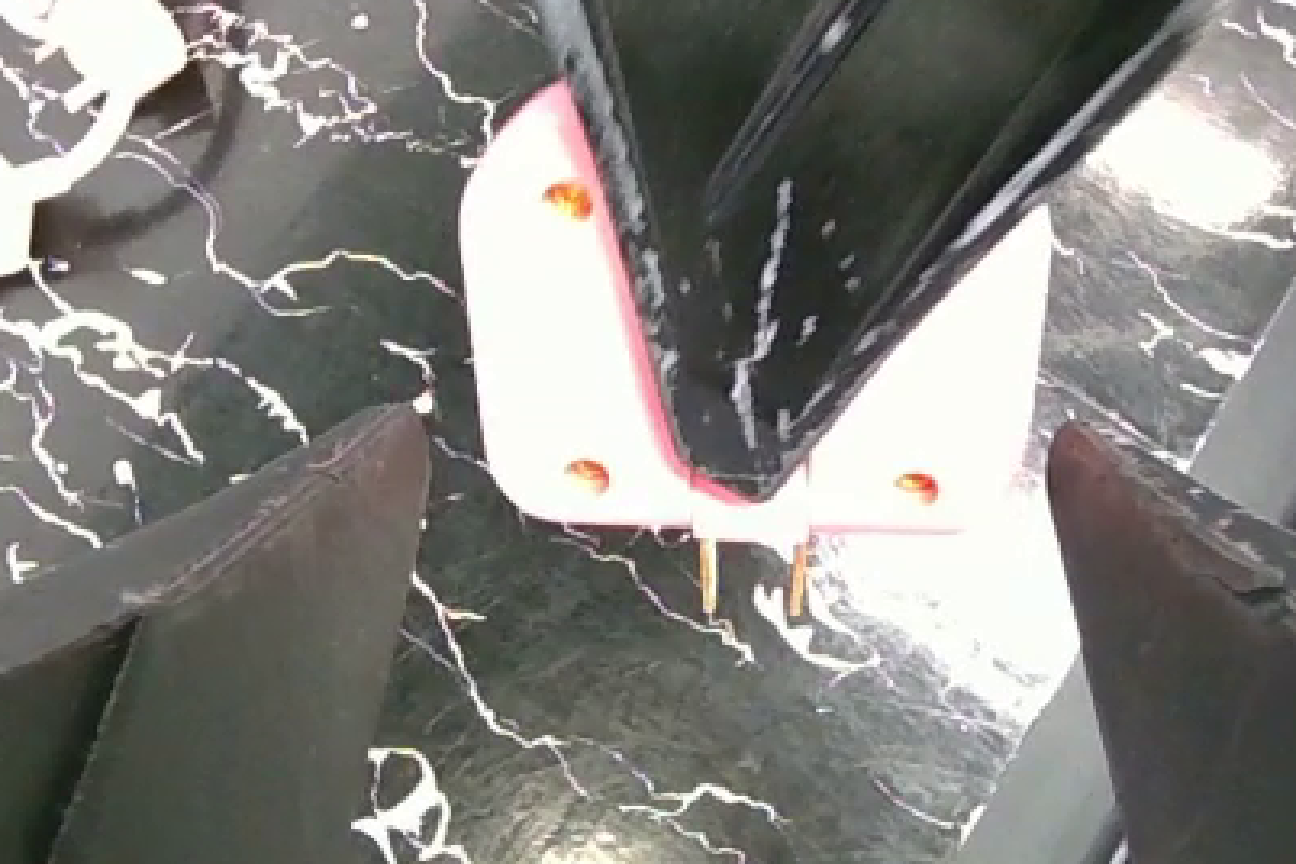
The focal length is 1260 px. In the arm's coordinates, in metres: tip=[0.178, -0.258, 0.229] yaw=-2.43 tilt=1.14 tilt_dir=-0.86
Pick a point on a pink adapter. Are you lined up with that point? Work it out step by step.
Pink adapter: pixel (926, 449)
Where the gripper would land, going straight down: (739, 455)
Gap right in the picture ≈ 0.022 m
Gap up in the picture ≈ 0.001 m
Picture right, in the arm's axes = (cos(yaw), sin(yaw)) = (cos(-2.43), sin(-2.43)) = (-0.757, -0.653)
Picture up, in the arm's axes = (-sin(yaw), cos(yaw)) = (0.653, -0.757)
Move = gap right * picture right + gap up * picture up = 0.022 * (-0.757, -0.653) + 0.001 * (0.653, -0.757) = (-0.016, -0.015) m
Target = tip + move = (0.178, -0.258) + (-0.016, -0.015) = (0.162, -0.273) m
Distance to move = sqrt((-0.016)^2 + (-0.015)^2) = 0.022 m
Lined up (within 0.02 m)? 0.022 >= 0.02, so no
